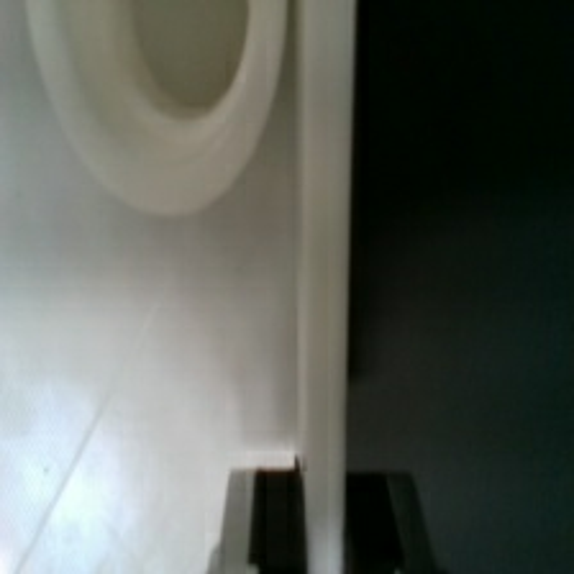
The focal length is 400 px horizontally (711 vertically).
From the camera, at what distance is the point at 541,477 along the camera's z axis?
12.8cm
